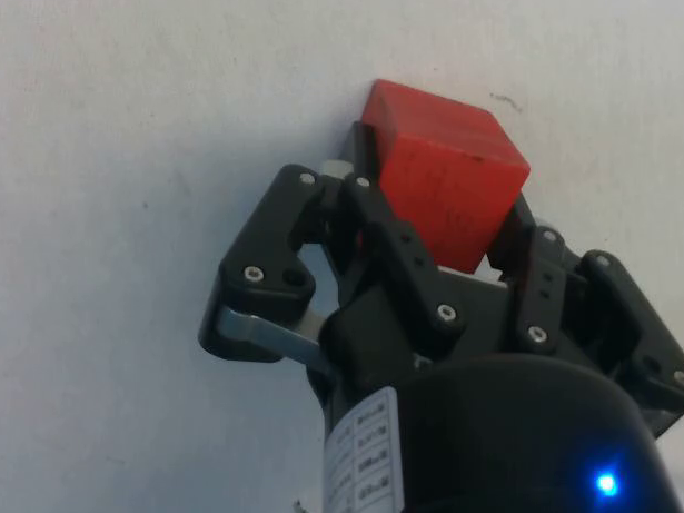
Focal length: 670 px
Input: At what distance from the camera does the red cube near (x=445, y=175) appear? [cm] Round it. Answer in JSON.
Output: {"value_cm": 21}
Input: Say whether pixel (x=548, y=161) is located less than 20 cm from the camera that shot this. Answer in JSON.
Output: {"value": false}
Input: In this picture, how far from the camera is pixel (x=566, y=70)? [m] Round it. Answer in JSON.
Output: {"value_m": 0.26}
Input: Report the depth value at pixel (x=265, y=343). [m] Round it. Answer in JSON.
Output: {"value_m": 0.16}
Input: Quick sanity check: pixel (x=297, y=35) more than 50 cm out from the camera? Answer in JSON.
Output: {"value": false}
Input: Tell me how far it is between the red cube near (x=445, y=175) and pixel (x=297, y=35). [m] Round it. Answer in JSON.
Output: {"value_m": 0.07}
